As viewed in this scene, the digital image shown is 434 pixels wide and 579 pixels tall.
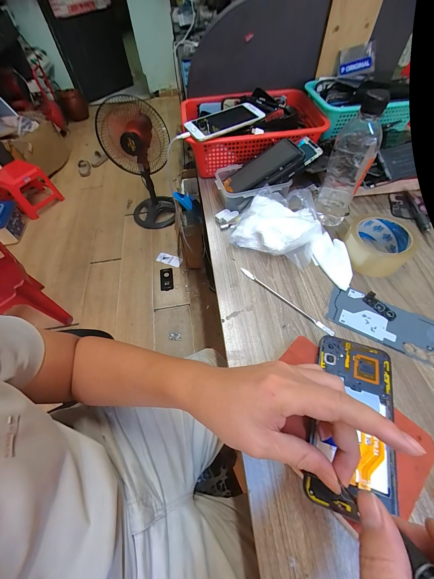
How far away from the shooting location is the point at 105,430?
37.7 cm

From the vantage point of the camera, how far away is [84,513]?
0.26 m

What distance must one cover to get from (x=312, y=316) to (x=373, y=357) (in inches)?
3.81

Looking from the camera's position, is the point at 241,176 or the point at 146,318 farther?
the point at 146,318

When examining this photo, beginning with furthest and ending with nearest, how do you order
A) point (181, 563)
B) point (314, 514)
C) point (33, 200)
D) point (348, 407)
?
1. point (33, 200)
2. point (181, 563)
3. point (314, 514)
4. point (348, 407)

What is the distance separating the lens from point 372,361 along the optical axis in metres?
0.26

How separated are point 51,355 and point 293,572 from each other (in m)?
0.34

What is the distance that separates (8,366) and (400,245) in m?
0.56

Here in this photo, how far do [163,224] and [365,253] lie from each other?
4.376 ft

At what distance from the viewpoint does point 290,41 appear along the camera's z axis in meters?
0.53

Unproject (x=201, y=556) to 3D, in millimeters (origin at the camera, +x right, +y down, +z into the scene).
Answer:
(-22, 376, 328)

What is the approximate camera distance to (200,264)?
1.26 meters

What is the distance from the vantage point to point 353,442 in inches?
7.36

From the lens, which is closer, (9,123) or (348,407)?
(348,407)

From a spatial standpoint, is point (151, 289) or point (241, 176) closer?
point (241, 176)

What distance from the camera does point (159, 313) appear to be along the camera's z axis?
119.4cm

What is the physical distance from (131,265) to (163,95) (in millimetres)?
1910

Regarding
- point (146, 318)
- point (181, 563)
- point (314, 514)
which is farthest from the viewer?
point (146, 318)

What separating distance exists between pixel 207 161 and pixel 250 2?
27.9cm

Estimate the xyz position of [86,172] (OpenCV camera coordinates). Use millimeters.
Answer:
(-1048, -936, 1868)

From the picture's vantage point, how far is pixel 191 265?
4.187 feet

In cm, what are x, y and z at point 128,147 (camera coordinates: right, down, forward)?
(-42.4, -67.8, 111.3)

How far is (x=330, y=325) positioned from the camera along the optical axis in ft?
1.10
